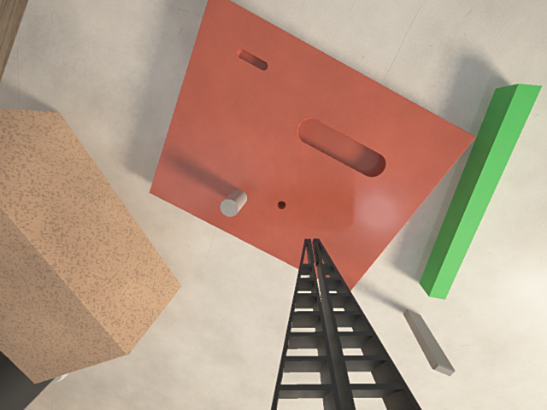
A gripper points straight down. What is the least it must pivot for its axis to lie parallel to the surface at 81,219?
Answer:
0°
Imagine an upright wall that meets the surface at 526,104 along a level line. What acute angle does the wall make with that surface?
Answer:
90°
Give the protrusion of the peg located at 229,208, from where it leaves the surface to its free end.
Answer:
3 cm
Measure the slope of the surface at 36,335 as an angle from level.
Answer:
0°
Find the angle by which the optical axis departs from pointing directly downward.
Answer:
20°
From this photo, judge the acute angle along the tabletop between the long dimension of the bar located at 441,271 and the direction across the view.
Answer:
84°
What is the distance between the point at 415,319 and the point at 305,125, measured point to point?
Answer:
20 cm
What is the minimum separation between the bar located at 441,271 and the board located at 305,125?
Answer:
1 cm
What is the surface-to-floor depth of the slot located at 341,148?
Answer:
1 cm
